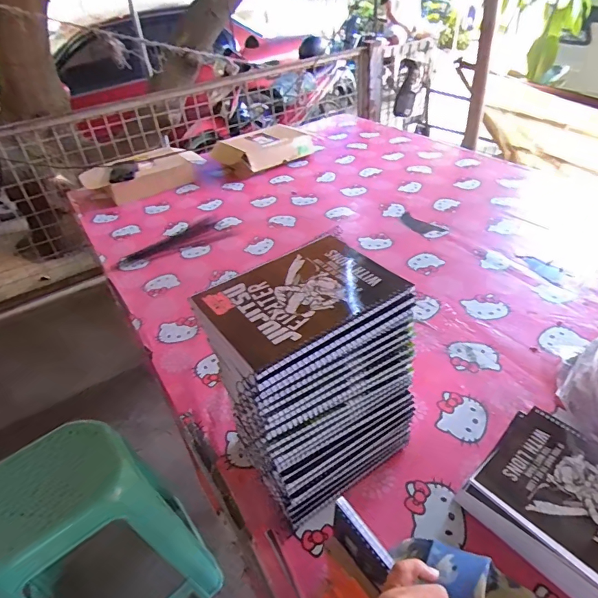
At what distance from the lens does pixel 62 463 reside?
928 mm

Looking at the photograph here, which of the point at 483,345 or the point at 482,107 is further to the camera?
the point at 482,107

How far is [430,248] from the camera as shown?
3.282ft

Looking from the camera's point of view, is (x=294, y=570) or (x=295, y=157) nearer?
(x=294, y=570)

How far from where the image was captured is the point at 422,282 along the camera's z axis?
2.916 feet

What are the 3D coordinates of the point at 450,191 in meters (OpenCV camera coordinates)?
(0.442, -0.312, 1.217)

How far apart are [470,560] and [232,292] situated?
0.376 meters

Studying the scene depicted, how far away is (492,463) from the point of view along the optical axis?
0.503 metres

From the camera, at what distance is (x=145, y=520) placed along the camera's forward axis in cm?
100.5

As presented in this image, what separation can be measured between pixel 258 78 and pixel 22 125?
0.915 metres

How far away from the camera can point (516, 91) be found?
174.4cm

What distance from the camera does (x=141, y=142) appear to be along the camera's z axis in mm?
1571

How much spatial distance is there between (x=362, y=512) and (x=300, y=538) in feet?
0.275

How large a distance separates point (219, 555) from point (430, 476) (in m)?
1.001

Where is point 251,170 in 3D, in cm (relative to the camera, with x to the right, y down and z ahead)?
(-16.2, -43.7, 142.6)

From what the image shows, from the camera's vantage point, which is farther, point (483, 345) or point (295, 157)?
point (295, 157)

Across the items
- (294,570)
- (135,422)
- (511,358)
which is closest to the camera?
(294,570)

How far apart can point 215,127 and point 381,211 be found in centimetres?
89.4

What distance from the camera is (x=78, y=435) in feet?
3.188

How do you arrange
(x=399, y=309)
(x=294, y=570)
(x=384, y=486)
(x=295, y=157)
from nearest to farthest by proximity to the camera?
(x=399, y=309) < (x=294, y=570) < (x=384, y=486) < (x=295, y=157)

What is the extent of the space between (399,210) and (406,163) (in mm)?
326

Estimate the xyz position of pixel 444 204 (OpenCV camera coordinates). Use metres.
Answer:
(0.400, -0.261, 1.151)

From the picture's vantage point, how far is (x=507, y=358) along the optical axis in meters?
0.715
